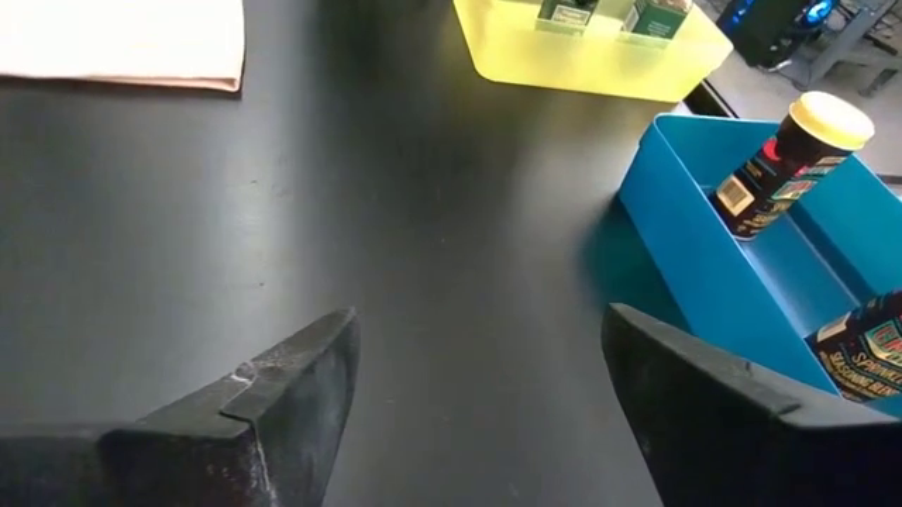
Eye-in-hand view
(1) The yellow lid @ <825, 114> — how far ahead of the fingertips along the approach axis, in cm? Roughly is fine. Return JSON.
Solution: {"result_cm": 22}
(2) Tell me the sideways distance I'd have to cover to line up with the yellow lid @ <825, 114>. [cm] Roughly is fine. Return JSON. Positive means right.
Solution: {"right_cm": 23}
